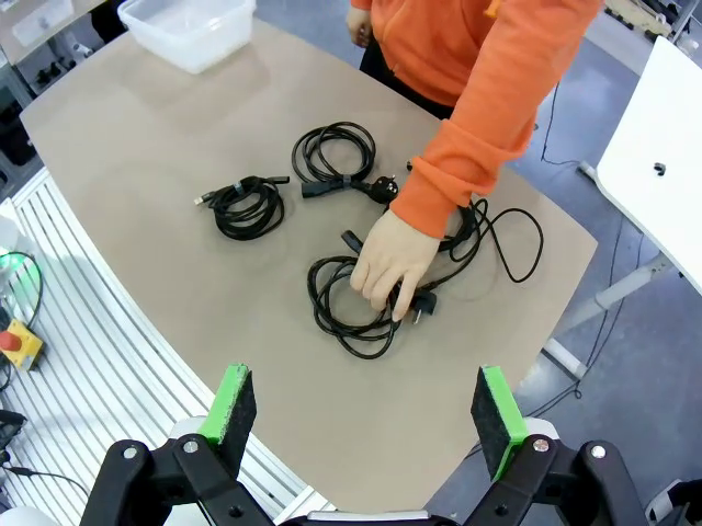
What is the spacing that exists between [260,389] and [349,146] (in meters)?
0.418

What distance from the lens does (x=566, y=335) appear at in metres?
1.465

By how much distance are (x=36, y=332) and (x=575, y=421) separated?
1.750 meters

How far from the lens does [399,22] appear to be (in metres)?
0.637

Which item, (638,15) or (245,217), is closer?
(245,217)

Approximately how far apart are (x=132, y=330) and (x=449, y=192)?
60.1 centimetres

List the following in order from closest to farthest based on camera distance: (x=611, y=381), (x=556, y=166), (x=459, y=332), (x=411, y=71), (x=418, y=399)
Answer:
(x=418, y=399), (x=459, y=332), (x=411, y=71), (x=611, y=381), (x=556, y=166)

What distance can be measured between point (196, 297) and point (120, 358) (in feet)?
0.852

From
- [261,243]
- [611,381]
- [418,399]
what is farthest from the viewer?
[611,381]

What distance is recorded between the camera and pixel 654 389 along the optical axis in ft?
4.499

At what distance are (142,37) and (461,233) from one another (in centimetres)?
81.3

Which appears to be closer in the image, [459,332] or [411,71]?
[459,332]

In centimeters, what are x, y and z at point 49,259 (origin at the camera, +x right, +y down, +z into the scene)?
(-67.3, -2.8, 71.8)

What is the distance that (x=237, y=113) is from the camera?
27.08 inches

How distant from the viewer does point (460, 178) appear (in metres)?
0.453

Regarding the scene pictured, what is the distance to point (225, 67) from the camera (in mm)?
743

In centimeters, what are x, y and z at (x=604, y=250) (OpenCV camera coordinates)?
(117.4, -9.8, 160.0)

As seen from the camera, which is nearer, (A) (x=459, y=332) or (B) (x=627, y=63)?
(A) (x=459, y=332)

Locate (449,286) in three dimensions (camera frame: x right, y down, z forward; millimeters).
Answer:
(142, 22, 571)

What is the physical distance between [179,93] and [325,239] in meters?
0.458

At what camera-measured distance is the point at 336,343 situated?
532 mm

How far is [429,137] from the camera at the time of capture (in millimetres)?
678

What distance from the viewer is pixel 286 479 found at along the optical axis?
589 millimetres
